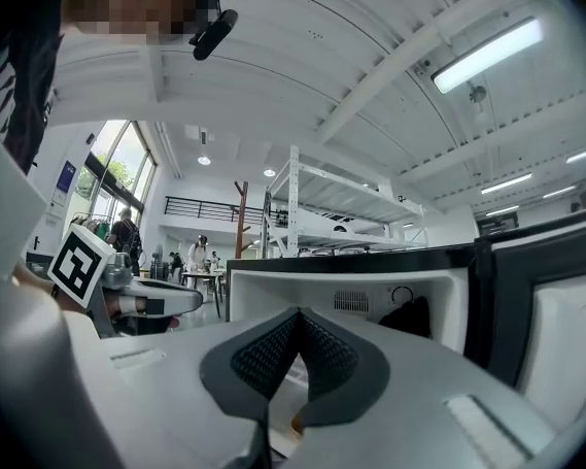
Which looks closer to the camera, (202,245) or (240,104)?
(240,104)

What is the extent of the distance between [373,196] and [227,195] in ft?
20.601

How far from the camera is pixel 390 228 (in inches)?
82.71

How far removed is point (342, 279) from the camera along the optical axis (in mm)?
171

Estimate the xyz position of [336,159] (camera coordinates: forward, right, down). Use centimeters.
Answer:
(192.5, 57.7, -102.1)

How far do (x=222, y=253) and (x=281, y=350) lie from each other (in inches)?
256.23

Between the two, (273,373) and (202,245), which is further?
(202,245)

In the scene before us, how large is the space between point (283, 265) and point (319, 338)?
0.153m

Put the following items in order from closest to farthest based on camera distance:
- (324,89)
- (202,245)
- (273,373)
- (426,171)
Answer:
(273,373), (324,89), (426,171), (202,245)

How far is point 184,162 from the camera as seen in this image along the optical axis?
494.2cm

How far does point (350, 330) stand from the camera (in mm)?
72

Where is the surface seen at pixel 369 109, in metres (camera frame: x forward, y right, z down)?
(1.340, 0.837, -1.406)

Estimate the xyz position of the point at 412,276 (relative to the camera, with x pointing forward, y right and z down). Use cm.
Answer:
(12.5, 11.6, 4.2)

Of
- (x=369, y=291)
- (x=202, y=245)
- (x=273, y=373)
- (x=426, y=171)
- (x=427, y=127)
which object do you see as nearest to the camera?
(x=273, y=373)

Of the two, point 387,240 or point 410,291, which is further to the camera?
point 387,240

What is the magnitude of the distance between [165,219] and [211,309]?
481.7 centimetres

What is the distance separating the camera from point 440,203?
3.000 metres

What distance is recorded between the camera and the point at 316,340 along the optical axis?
83 mm

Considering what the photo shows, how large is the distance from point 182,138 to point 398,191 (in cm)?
588.3

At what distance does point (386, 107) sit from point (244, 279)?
2.103 meters

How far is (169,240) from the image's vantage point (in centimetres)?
569.4

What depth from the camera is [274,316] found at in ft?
0.303

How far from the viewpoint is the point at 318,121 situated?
1613mm
